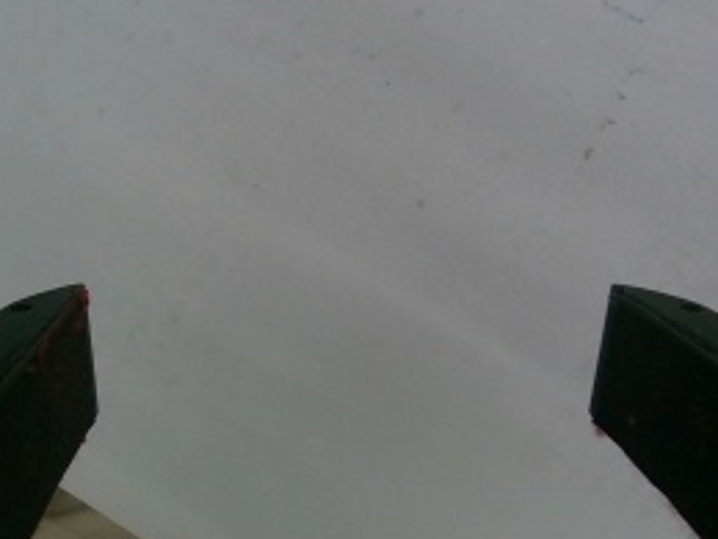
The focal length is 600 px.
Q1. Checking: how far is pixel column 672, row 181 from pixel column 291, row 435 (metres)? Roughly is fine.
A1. 0.16

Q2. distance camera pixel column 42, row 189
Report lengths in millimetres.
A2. 224

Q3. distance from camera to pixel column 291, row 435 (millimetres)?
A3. 228

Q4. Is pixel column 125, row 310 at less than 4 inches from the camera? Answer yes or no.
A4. no

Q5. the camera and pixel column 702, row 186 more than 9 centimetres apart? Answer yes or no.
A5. yes

